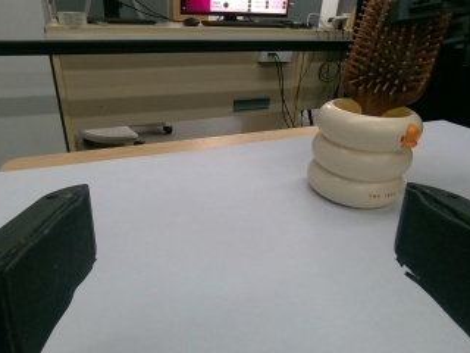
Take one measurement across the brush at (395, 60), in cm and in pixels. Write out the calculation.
Actual size ≈ 8.1 cm
Opposite edges: (349, 47), (431, 71)
Size in the image = √((431 - 349)² + (71 - 47)²) = 85 px
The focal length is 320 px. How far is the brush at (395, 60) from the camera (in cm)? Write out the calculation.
Distance = focal length · actual size / size in the image = 320 · 8.1 / 85 = 30.5 cm
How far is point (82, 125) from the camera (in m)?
1.404
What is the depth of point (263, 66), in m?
1.582
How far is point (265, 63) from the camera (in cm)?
157.8
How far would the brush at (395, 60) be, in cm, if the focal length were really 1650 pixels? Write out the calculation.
Distance = focal length · actual size / size in the image = 1650 · 8.1 / 85 = 157.2 cm
